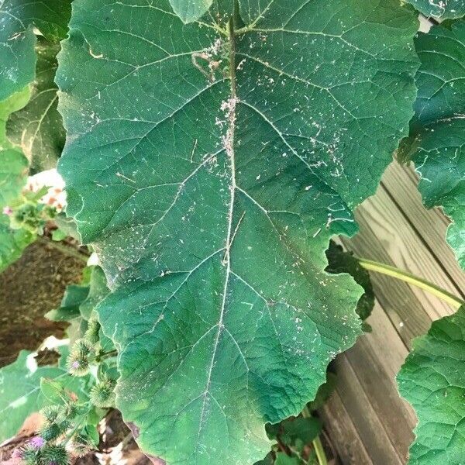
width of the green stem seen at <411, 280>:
1.1 cm
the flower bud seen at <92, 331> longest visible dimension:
2.9 cm
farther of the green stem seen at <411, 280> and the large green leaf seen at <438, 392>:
the green stem
